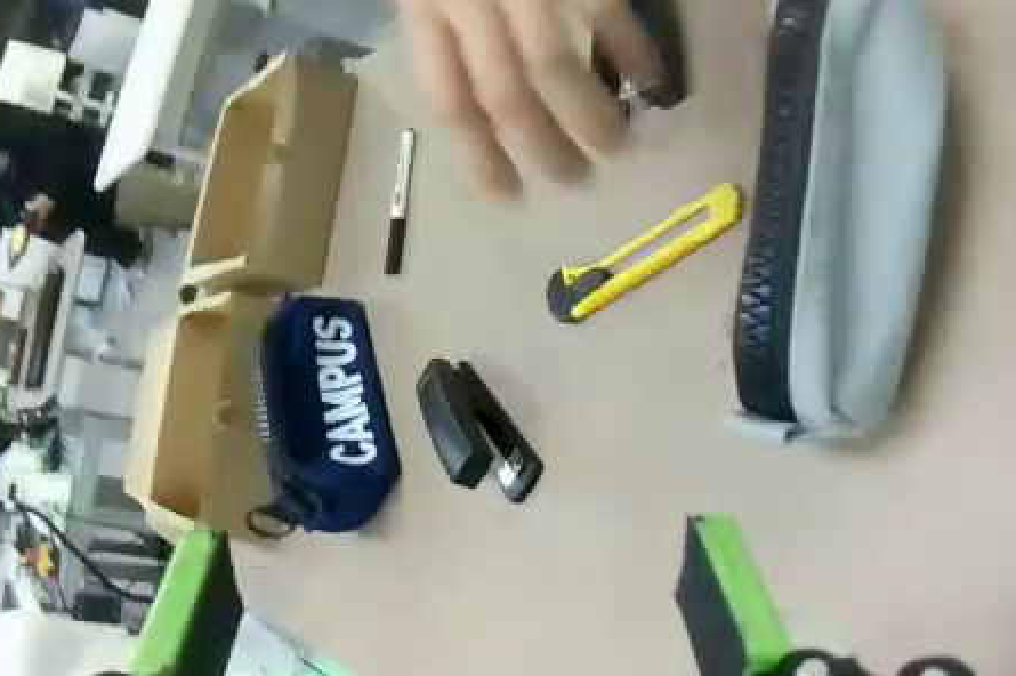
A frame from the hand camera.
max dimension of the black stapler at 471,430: 0.113 m
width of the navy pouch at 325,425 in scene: 0.105 m
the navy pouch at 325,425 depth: 0.659 m
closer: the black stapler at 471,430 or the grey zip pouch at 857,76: the grey zip pouch
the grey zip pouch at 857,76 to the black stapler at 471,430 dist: 0.311 m
